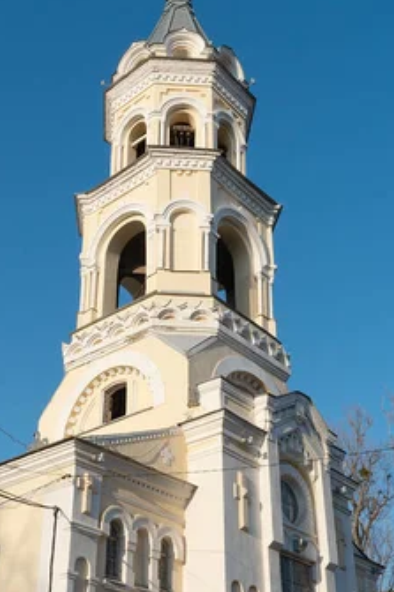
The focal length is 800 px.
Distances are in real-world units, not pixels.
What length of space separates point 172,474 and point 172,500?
51cm

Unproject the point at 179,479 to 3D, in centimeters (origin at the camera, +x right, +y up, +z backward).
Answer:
(-32, -342, -1468)

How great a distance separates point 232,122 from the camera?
23702mm

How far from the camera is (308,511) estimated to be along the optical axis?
54.9ft

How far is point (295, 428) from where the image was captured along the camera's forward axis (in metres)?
17.1

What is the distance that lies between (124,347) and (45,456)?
6.03 m

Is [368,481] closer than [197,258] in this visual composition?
No

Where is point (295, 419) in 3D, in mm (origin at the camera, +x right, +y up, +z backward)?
(2137, -2667, -17187)

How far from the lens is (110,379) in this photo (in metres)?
18.8

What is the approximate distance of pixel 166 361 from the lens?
17502 mm

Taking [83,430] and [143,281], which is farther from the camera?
[143,281]

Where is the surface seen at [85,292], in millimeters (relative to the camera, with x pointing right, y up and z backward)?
(-2922, 88, -21025)

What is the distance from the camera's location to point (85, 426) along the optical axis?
18.6m

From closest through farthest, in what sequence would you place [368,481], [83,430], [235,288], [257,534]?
[257,534] < [83,430] < [235,288] < [368,481]

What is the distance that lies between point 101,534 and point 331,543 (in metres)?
6.06

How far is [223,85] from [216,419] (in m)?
12.0

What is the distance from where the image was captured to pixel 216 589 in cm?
1333

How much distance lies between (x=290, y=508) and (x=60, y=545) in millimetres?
6054

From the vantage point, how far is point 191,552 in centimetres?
1410

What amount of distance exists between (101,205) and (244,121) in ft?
17.2

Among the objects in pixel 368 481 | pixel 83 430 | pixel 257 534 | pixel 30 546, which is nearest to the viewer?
pixel 30 546

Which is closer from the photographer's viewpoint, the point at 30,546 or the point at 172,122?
the point at 30,546

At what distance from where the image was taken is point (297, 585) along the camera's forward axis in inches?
609
